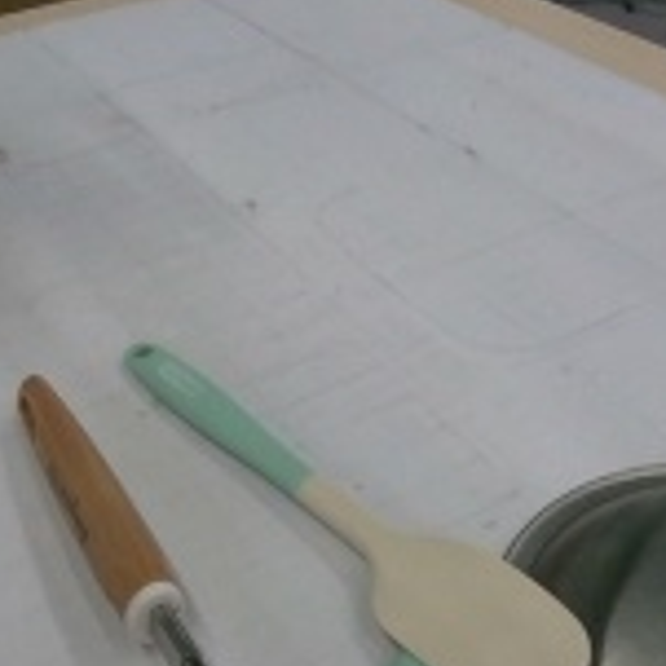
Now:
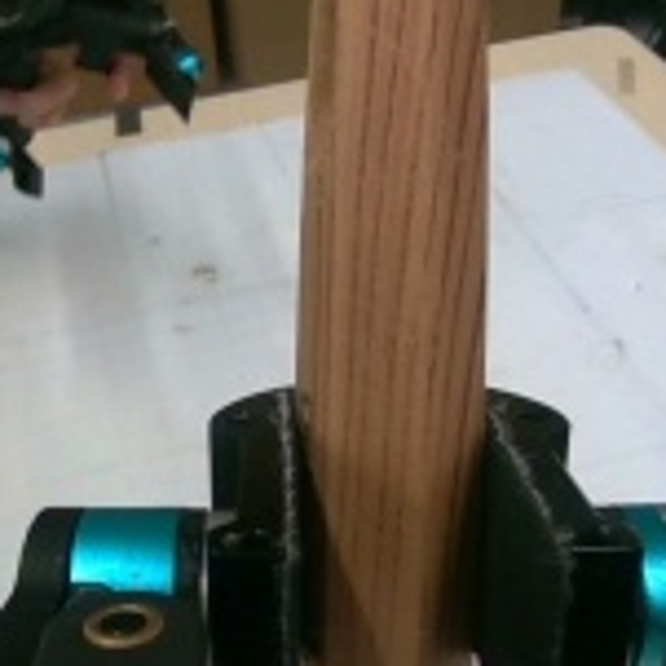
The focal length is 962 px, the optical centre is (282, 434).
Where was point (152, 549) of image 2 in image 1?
moved
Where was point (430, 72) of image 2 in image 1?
out of view
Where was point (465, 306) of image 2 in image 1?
moved
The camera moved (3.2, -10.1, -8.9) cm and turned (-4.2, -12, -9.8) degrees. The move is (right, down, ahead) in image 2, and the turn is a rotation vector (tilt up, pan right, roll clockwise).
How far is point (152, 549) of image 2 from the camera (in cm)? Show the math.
Match in image 1: it moved, so can't triangulate
Depth by eye ≈ 8.5 cm
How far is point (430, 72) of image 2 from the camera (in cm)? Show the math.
Match in image 1: out of view, so can't triangulate
Depth by eye ≈ 8.2 cm
